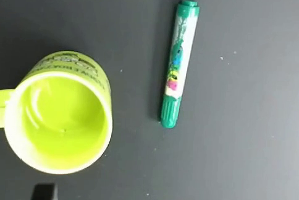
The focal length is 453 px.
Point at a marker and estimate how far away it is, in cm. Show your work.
Location: (179, 64)
Opposite edges: (164, 127), (189, 0)
Size in pixels = sqrt((189 - 164)**2 + (127 - 0)**2) = 129 px
True size ~ 11.9 cm
Distance = focal length * true size / size in pixels = 453 * 11.9 / 129 = 41.8 cm
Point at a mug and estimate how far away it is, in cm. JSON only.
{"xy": [63, 123], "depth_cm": 45.3}
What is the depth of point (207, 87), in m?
0.442
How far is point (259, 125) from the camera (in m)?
0.454
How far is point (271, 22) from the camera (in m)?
0.416
